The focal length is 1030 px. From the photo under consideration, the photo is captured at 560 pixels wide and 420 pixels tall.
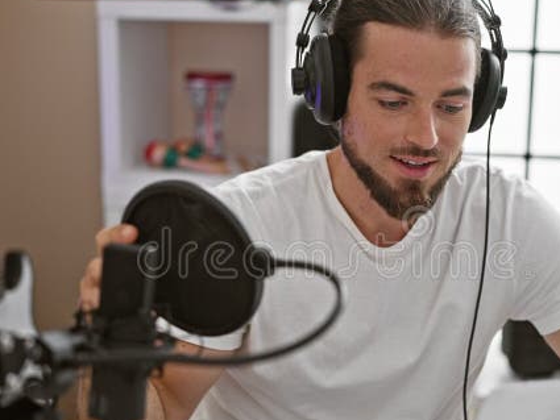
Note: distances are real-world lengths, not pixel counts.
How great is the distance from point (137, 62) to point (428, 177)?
1.24 metres

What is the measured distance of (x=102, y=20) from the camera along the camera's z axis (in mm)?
2326

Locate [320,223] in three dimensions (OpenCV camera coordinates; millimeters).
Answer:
(56, 18, 1414)

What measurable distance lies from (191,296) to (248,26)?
5.88 ft

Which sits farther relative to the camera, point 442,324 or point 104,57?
point 104,57

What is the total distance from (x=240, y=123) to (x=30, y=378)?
193 centimetres

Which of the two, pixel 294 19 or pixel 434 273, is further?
pixel 294 19

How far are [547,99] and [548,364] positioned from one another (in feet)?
2.47

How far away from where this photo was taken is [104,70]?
2.36m

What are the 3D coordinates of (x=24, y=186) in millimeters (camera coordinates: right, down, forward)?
(-677, -62, 2773)

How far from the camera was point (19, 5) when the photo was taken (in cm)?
267

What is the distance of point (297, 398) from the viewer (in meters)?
1.36

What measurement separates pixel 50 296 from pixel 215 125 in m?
0.70

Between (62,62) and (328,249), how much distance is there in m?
1.48

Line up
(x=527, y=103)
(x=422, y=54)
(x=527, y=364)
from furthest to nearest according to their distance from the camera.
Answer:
(x=527, y=103), (x=527, y=364), (x=422, y=54)

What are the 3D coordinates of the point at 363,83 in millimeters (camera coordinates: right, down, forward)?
(112, -171, 1390)

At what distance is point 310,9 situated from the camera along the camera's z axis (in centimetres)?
136

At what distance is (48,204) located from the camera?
9.07 ft

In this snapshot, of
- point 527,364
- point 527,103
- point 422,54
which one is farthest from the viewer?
point 527,103

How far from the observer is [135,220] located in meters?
0.97

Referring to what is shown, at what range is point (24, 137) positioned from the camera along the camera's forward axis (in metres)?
2.75

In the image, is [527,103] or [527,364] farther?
[527,103]

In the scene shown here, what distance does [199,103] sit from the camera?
8.25ft
